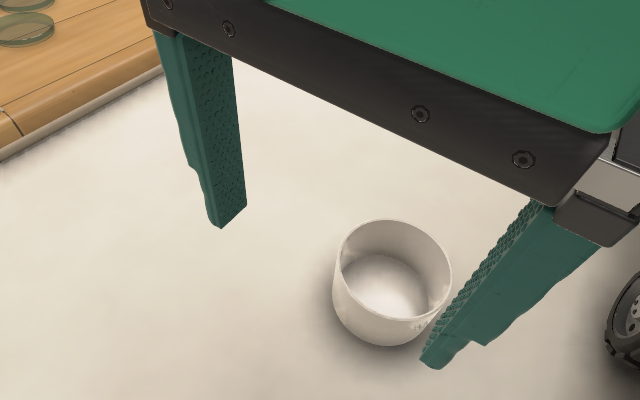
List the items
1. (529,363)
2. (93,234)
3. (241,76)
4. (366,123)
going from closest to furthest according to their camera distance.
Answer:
(529,363) < (93,234) < (366,123) < (241,76)

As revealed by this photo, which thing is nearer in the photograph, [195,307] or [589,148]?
[589,148]

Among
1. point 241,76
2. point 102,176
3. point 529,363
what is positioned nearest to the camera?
point 529,363

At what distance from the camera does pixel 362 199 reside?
50.8 centimetres

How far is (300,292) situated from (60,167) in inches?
13.94

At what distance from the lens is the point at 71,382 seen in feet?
1.137

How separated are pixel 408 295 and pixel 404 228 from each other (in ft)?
0.243

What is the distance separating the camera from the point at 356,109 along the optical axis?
0.329ft

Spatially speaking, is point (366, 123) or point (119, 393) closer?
point (119, 393)

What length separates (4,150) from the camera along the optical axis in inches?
19.46

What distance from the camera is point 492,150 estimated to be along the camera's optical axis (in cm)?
8.6

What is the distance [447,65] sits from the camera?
0.079 meters

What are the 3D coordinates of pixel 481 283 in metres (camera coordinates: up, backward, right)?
(-0.028, -0.132, 0.054)

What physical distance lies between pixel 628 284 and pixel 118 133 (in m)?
0.650

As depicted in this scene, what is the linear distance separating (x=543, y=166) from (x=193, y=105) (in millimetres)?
134

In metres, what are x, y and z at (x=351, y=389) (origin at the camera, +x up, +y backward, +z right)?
(-0.174, -0.360, 0.029)

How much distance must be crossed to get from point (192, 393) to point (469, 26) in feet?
1.218

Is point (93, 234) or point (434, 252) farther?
point (93, 234)

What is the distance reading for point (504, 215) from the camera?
0.509 m

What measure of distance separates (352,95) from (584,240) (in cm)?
6.9

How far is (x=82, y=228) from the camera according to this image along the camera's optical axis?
449mm

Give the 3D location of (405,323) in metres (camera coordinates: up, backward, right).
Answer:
(-0.106, -0.337, 0.074)

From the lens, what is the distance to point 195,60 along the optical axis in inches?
5.93
